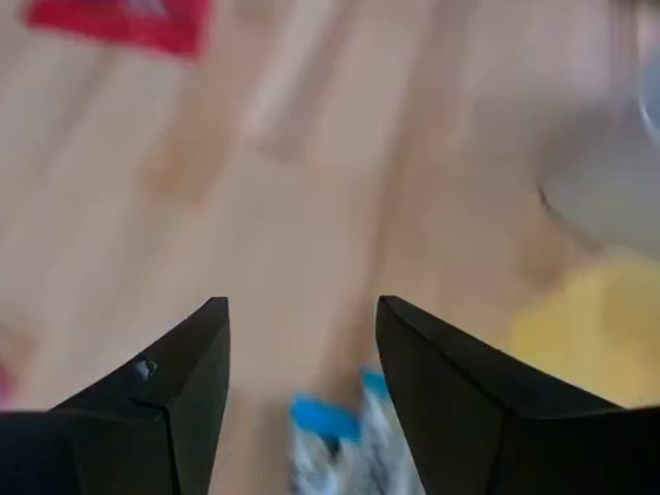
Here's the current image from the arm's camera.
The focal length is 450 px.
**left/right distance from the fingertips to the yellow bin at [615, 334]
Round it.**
Right 7 in.

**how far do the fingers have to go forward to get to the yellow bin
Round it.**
5 in.

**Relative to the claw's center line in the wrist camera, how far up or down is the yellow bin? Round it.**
Down 3 in.

